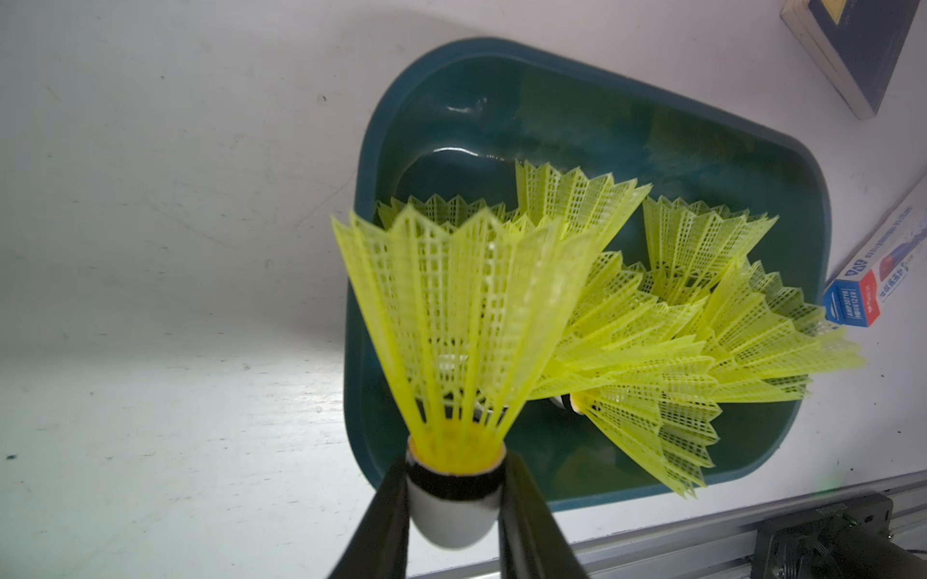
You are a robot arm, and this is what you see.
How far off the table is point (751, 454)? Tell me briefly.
Its height is 6.4 cm.
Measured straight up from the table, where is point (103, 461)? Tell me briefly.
It's 0.0 cm up.
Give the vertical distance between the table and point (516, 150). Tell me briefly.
It's 1.5 cm up.
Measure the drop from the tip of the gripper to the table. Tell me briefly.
The drop is 8.7 cm.
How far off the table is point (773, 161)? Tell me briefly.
Its height is 5.7 cm.
